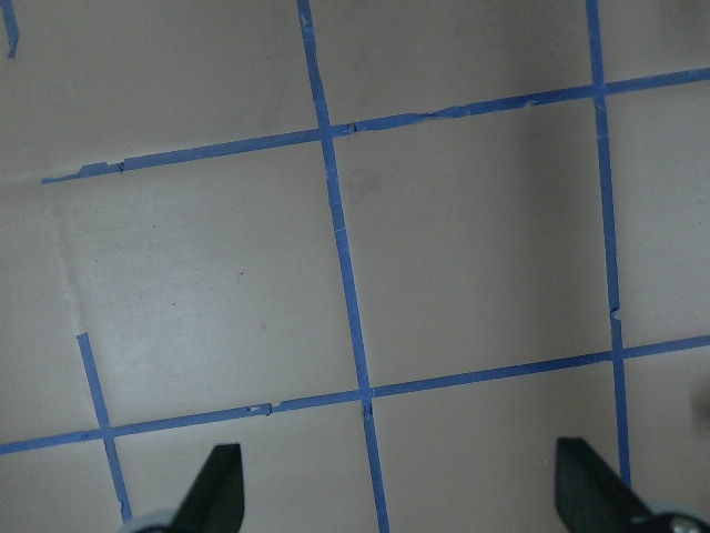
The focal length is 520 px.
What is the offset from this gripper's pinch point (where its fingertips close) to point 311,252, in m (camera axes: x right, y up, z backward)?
(-0.053, 0.070, -0.303)

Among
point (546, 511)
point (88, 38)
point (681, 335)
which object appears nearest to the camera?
point (88, 38)

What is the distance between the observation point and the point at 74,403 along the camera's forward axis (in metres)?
0.48

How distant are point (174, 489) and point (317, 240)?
0.28 metres

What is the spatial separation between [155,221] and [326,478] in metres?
0.29

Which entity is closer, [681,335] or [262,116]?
[262,116]

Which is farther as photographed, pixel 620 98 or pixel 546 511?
pixel 546 511

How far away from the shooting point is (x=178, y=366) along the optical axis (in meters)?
0.48

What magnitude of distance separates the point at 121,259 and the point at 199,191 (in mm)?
94

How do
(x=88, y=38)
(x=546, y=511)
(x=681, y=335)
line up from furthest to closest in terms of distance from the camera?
1. (x=546, y=511)
2. (x=681, y=335)
3. (x=88, y=38)

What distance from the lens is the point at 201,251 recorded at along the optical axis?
1.513ft

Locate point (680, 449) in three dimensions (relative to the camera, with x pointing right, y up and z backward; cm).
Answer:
(31.8, -18.0, -50.5)

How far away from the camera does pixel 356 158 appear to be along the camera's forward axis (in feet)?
1.47

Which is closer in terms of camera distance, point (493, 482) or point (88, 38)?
point (88, 38)

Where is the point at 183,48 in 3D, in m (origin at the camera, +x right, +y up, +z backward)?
(-0.145, 0.182, -0.430)

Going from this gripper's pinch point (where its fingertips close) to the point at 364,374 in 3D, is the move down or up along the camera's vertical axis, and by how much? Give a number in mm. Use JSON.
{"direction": "down", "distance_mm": 44}

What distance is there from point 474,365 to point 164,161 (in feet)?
1.10

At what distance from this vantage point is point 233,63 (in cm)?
43.3

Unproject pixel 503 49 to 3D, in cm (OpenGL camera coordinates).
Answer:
(12.3, 18.3, -43.4)

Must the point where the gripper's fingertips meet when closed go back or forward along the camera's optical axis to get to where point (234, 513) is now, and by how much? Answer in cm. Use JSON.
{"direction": "back", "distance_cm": 2.4}

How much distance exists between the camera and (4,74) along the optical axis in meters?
0.43

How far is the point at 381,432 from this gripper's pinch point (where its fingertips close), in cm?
35.1

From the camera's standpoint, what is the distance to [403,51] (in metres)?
0.43

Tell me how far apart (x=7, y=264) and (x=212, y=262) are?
0.603 feet

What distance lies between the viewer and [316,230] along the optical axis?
1.506ft

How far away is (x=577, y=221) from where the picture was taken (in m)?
0.46

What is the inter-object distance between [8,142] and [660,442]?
0.66 m
